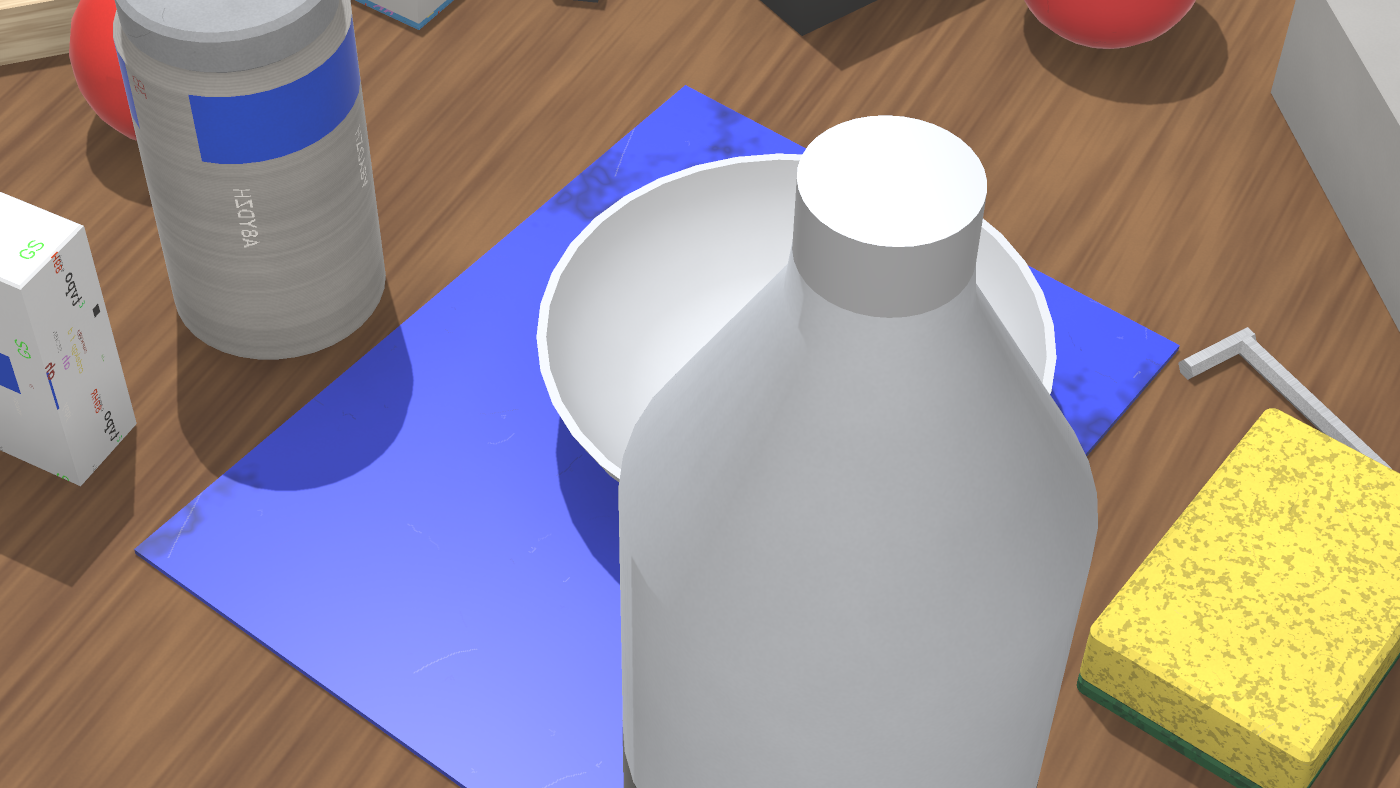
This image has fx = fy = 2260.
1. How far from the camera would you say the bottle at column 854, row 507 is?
37 cm.
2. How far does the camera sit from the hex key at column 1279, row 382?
74 cm.
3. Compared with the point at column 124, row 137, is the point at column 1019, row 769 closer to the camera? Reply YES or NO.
YES.
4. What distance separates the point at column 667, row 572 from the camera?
40 cm.
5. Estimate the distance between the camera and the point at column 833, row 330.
36 cm.
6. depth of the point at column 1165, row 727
65 cm.
